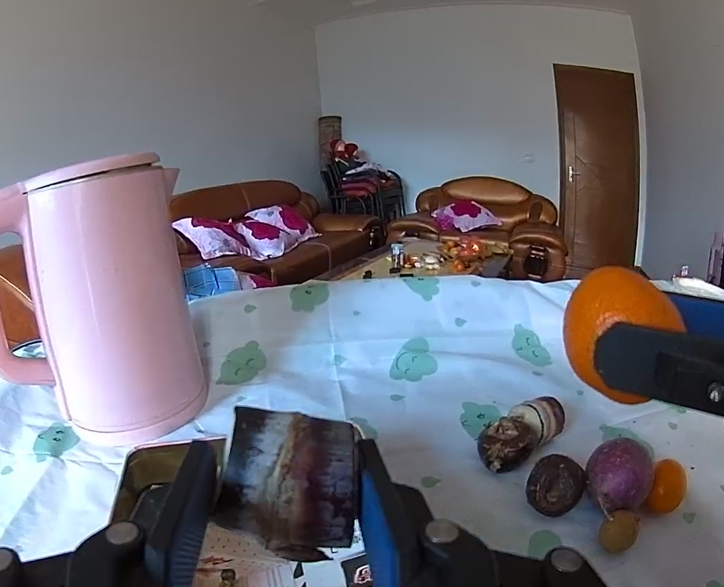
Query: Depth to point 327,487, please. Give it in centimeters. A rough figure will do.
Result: Somewhere near 10 centimeters.
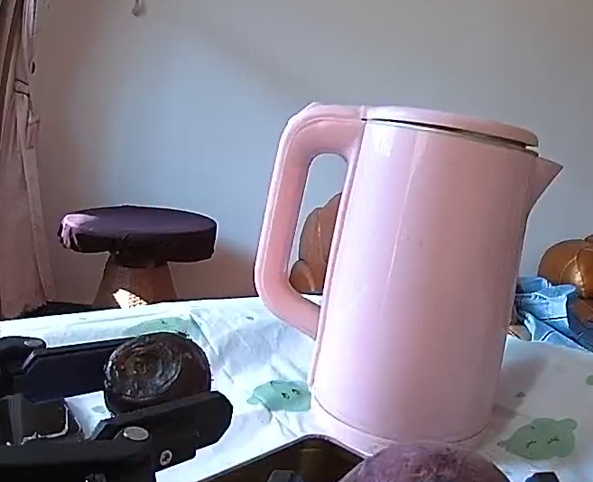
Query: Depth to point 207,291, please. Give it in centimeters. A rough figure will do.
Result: Somewhere near 251 centimeters.
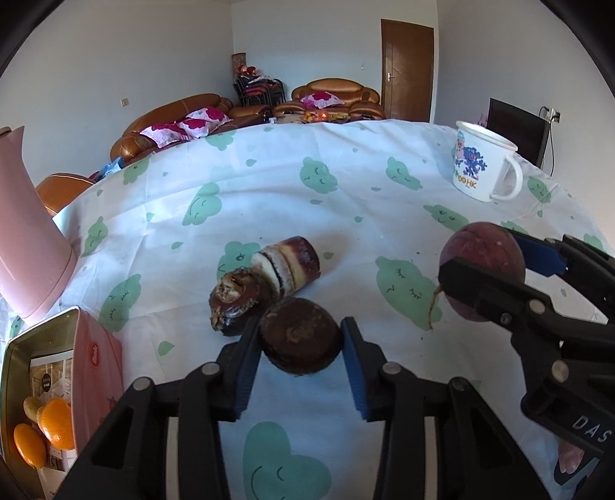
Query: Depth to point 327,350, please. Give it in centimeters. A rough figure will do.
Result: Somewhere near 10 centimeters.
